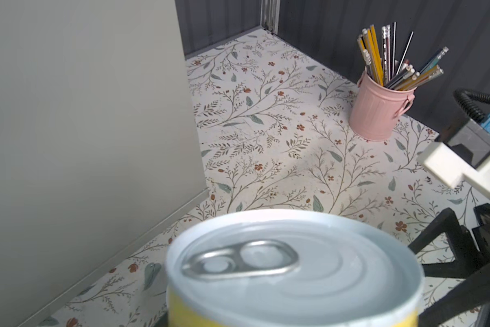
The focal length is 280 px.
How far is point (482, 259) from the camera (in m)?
0.262
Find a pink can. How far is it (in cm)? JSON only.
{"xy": [380, 106], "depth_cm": 49.0}
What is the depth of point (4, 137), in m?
0.187
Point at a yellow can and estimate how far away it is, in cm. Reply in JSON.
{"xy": [296, 289], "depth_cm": 7.6}
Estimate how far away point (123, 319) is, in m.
0.322
